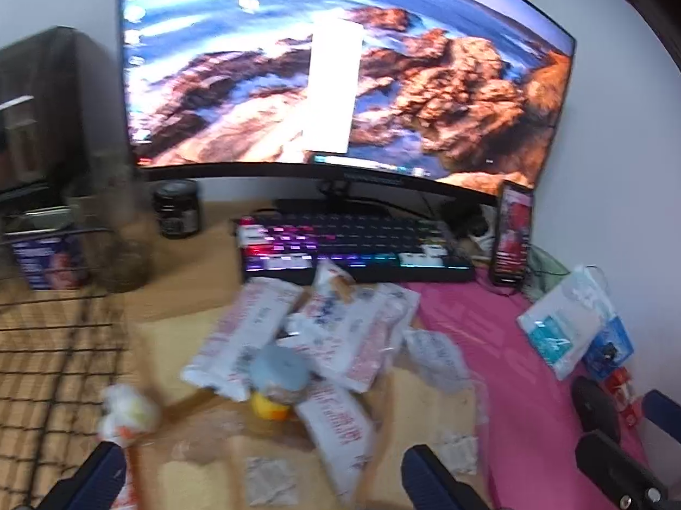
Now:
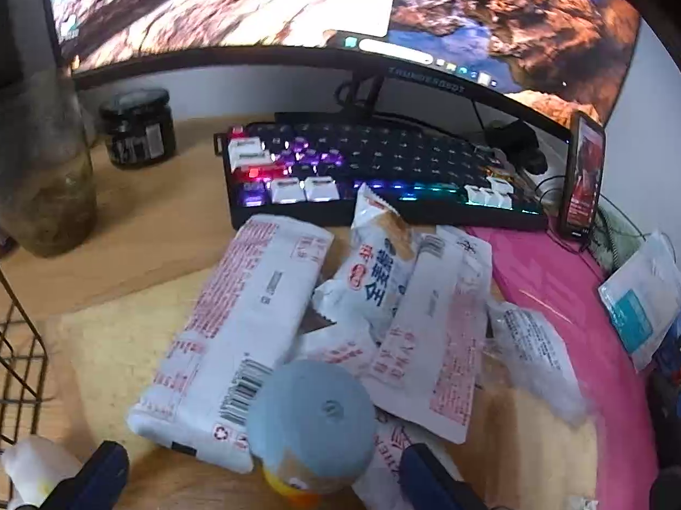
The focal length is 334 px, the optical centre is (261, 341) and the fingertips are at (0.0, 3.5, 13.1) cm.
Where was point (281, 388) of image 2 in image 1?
[262, 351]
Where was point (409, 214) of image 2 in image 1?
[359, 275]
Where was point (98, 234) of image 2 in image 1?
[152, 281]
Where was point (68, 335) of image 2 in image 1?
[144, 334]
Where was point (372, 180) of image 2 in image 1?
[333, 254]
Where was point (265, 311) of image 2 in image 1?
[258, 325]
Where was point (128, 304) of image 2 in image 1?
[181, 320]
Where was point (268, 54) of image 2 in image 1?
[268, 170]
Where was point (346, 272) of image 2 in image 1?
[305, 309]
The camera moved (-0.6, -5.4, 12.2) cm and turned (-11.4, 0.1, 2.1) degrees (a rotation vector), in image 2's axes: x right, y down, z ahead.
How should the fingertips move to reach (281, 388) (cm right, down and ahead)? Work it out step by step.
In image 1: (262, 351)
Lens distortion: small
Without the rotation = (262, 351) rotated by (11.4, -0.1, -2.1) degrees = (261, 284)
Shift in y = 284 - 388 = -104 px
Pixels from centre = 284 - 341 = -57 px
Depth = (focal length × move down - pixels from centre × move ahead) / shift = (334 × (-5.4) - (-57) × 12.2) / (-104) = (-1803.6 - (-695.4)) / (-104) = -1108.2 / (-104) = 10.7 cm
Right of the camera = (x - centre x) × depth / focal length = (281 - 261) × 10.7 / 334 = 0.6 cm
Down from the camera = (y - centre y) × depth / focal length = (388 - 341) × 10.7 / 334 = 1.5 cm
Offset = (right, down, depth) - fingertips = (0.6, 1.5, 10.7) - (0.0, 3.5, 13.1) = (0.6, -2.0, -2.4) cm
Would closing now pinch that exact spot? no
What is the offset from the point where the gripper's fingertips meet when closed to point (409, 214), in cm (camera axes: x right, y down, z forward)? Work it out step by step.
In image 1: (359, 275)
Lens distortion: too large to triangulate
Depth ≈ 21.8 cm
Right of the camera ≈ 10.9 cm
Down from the camera ≈ -9.5 cm
Offset = (right, down, depth) - fingertips = (10.9, -9.5, 21.8) - (0.0, 3.5, 13.1) = (10.9, -13.0, 8.7) cm
Would closing now pinch that exact spot? no
